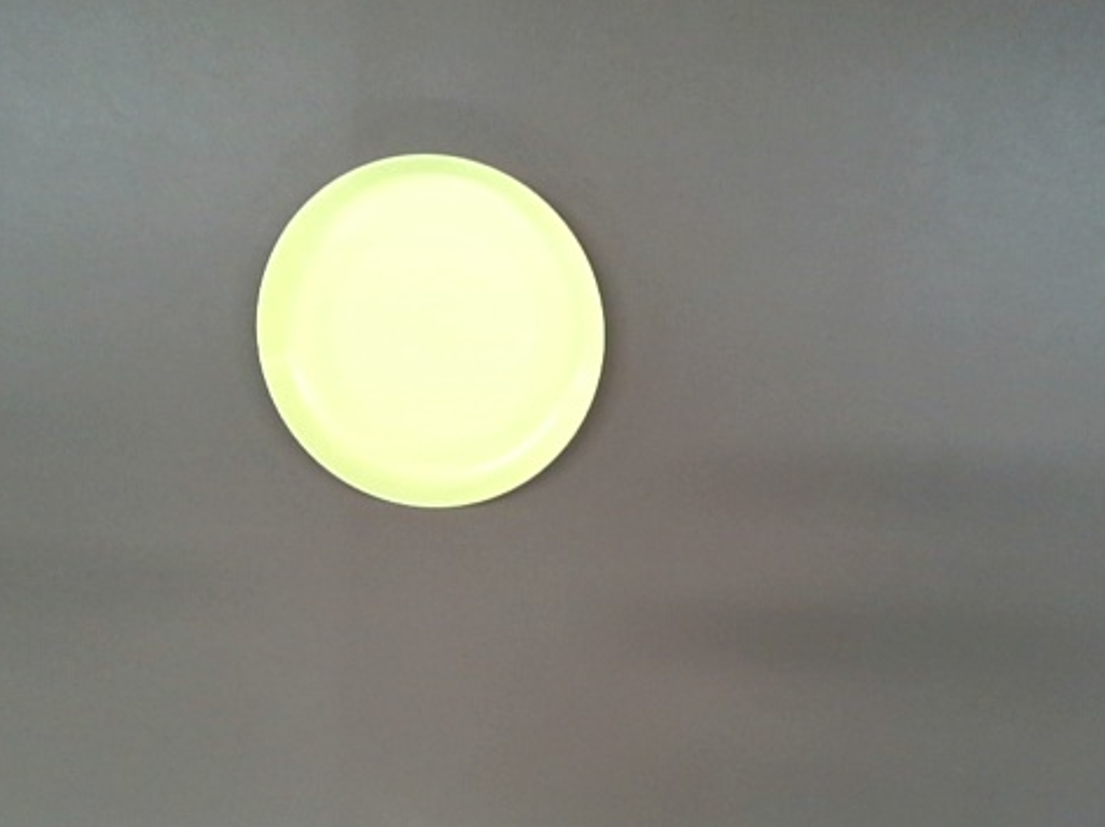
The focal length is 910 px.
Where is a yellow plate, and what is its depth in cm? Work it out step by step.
Location: (431, 330)
Endpoints: (304, 204), (557, 457)
Apparent size = √((557 − 304)² + (457 − 204)²) = 358 px
True size ≈ 18.8 cm
Depth = focal length × true size / apparent size = 910 × 18.8 / 358 = 47.8 cm
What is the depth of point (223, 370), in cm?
50.5
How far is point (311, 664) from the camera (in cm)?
55.2
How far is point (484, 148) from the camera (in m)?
0.47
